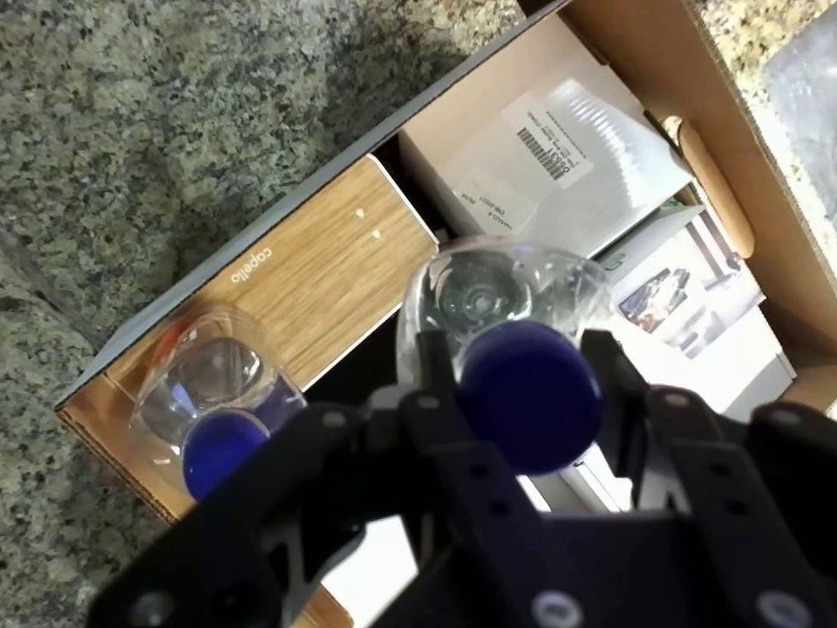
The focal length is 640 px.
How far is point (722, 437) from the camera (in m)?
0.11
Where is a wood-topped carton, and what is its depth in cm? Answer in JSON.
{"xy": [334, 266], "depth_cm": 40.0}
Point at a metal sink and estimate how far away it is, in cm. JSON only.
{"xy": [809, 95], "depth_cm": 92.9}
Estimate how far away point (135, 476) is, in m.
0.29
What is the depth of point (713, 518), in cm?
8.6
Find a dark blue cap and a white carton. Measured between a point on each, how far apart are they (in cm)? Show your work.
Dark blue cap: pixel (530, 402), depth ≈ 14.2 cm
White carton: pixel (661, 296), depth ≈ 40.9 cm
Gap across the image ≈ 14.0 cm
Depth gap = 40.9 - 14.2 = 26.7 cm
Total distance = √(gap across the image² + depth gap²) = √(14.0² + 26.7²) = 30.1 cm
